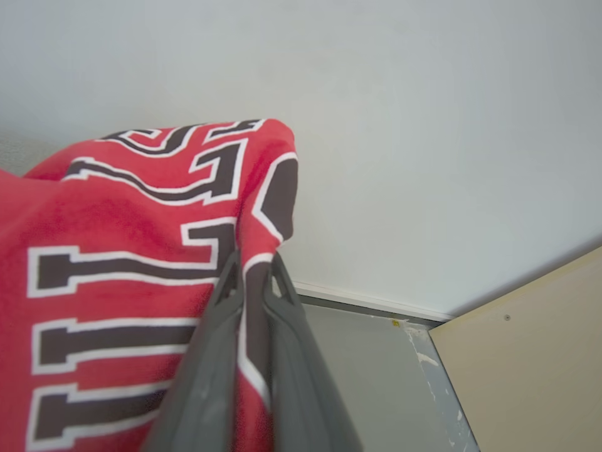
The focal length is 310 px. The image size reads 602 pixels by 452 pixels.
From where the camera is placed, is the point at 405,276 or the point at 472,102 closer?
the point at 472,102

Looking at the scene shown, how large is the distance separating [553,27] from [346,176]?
0.257 m

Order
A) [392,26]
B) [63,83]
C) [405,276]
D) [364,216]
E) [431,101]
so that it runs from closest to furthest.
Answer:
[63,83]
[392,26]
[431,101]
[364,216]
[405,276]

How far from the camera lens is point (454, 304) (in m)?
0.722

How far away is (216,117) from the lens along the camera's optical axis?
1.077 feet

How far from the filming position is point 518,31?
0.347 m

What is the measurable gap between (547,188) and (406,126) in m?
0.292

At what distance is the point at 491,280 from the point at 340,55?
1.892 feet

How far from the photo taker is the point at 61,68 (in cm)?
26.4

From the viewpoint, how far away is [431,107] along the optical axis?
1.251 ft

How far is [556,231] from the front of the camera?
23.50 inches

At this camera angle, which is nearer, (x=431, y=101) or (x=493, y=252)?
(x=431, y=101)

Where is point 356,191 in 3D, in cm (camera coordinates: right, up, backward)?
(7.5, 4.7, -43.9)

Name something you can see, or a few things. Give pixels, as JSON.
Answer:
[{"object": "beige panel", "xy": [554, 352]}]

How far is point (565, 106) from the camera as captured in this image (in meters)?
0.419

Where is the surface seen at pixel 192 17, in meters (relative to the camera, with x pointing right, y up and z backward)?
(-0.095, 0.181, -0.268)

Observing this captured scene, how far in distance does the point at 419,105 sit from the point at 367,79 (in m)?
0.076

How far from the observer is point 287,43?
300 mm
